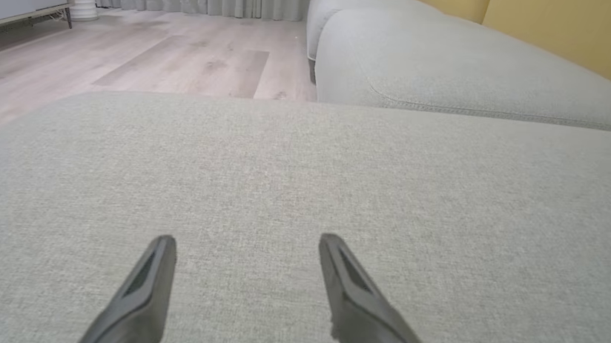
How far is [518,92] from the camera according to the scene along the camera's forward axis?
66.5 centimetres

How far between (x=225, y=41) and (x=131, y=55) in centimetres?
69.8

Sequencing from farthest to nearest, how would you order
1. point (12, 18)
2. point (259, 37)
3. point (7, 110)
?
point (259, 37), point (12, 18), point (7, 110)

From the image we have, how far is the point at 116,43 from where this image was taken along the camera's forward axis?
215.4 cm

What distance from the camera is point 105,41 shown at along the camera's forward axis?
219.0 cm

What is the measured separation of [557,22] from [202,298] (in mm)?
1322

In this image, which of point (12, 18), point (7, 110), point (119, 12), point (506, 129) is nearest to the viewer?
point (506, 129)

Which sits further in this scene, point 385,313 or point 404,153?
point 404,153

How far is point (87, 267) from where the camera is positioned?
17.1 cm

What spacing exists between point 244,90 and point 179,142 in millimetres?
1375

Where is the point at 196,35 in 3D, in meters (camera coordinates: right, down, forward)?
(-0.760, -0.942, 2.550)

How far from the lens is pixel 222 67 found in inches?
75.33

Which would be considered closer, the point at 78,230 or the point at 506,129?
the point at 78,230

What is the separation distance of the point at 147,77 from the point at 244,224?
1.649m

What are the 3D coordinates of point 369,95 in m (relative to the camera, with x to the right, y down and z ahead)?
(0.110, -0.131, 0.690)

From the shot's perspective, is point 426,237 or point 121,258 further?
point 426,237

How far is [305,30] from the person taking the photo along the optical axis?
3.118 m

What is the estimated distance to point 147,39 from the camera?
233.4cm

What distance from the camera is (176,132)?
318 mm

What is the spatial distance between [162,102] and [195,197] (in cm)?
20.8

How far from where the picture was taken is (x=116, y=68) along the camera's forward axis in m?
1.728

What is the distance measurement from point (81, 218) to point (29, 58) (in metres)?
2.110

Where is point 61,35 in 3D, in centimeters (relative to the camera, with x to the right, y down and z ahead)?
(-159.2, -91.1, 224.8)
